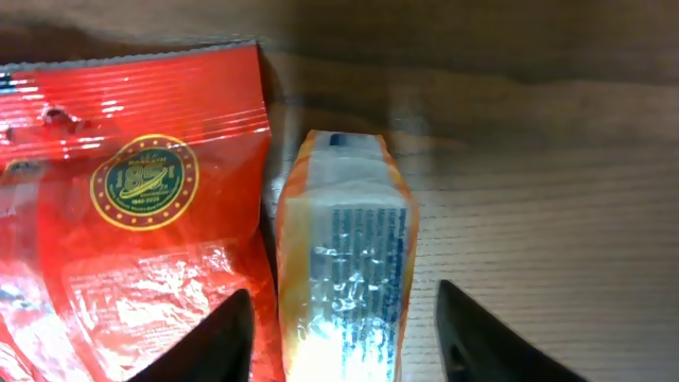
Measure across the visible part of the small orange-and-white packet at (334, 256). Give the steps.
Actual span ≈ 2.8 cm
Endpoints: (277, 256), (414, 256)
Span in the image = 414 - 277 = 137 px
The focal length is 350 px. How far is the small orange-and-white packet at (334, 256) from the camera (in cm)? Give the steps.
Distance = focal length * actual span / span in the image = 350 * 2.8 / 137 = 7.2 cm
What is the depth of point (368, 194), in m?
0.067
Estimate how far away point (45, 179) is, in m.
0.096
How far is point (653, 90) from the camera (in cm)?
10.5
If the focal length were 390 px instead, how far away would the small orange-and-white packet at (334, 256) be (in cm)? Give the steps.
Distance = focal length * actual span / span in the image = 390 * 2.8 / 137 = 8.0 cm
